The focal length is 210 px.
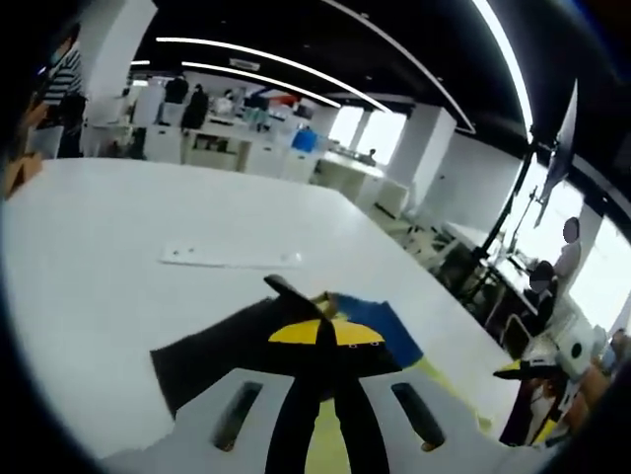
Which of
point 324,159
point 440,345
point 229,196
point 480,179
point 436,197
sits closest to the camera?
point 440,345

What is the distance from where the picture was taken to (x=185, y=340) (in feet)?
0.656

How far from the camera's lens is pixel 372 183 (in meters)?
2.899

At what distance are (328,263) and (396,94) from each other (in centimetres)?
480.1

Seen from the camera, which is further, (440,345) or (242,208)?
(242,208)

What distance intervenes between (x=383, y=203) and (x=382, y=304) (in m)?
3.266

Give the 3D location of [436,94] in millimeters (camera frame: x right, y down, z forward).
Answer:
(2084, -2585, 2855)

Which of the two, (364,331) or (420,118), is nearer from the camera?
(364,331)

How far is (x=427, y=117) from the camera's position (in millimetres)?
3263

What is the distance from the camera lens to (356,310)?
370 mm

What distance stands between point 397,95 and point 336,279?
488.3 cm

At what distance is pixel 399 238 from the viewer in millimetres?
2818

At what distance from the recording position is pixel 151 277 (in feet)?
0.815

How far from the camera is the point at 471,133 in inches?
132.03

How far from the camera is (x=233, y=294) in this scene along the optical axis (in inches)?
11.98

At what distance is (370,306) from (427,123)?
13.515 ft

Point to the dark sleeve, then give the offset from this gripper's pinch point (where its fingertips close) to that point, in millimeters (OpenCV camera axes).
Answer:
(212, 351), offset (-139, 98, 82)

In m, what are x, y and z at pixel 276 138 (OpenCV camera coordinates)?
(-0.522, -1.026, 2.077)

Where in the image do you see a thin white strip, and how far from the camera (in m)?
(232,259), 0.373 m
